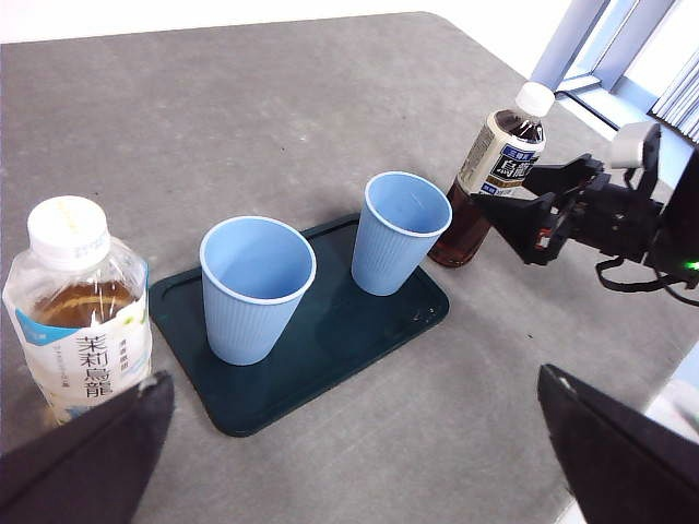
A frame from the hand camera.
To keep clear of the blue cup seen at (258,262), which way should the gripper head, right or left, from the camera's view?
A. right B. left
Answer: A
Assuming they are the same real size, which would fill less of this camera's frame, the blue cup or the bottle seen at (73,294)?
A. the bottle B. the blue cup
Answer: B
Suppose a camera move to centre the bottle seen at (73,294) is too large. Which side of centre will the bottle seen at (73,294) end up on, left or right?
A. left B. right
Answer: B
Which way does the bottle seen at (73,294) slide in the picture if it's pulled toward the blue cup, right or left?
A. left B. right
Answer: B
